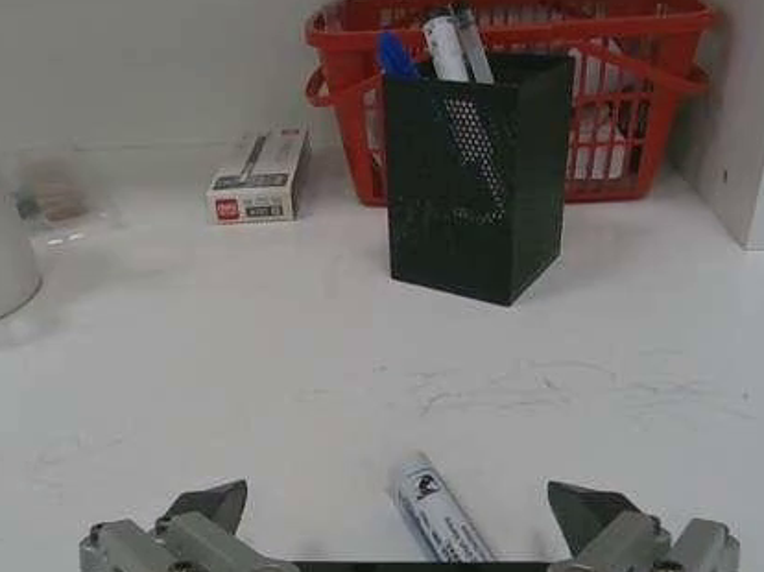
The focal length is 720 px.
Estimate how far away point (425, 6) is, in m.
0.562
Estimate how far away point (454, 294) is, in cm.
38.1
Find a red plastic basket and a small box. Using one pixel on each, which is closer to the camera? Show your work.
Red plastic basket: pixel (633, 34), depth ≈ 40.2 cm
Small box: pixel (255, 181), depth ≈ 48.4 cm
Compare the depths: 40.2 < 48.4
Answer: red plastic basket
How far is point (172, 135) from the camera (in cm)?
64.5
